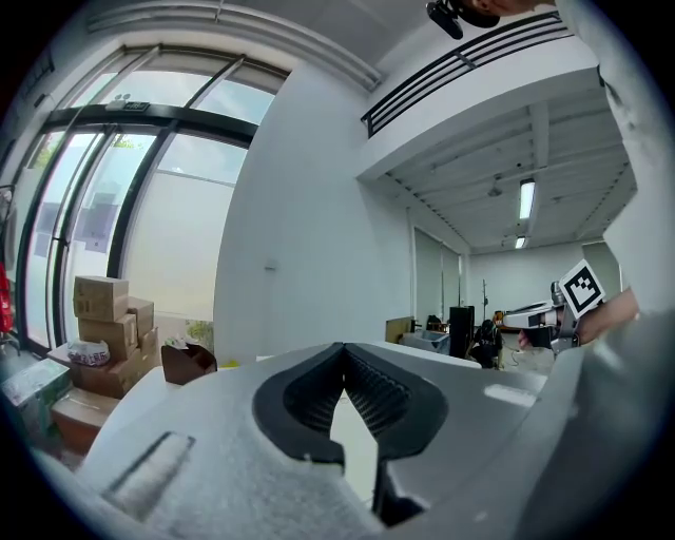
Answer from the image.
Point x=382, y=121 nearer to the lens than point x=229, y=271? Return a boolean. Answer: False
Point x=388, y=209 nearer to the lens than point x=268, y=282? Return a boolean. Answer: False
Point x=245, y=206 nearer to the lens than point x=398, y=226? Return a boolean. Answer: True
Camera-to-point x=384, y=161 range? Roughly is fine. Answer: About 1.5 m.
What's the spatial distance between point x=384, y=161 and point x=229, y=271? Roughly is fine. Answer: About 1.7 m.
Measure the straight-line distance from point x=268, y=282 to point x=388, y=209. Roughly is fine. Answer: About 1.8 m.
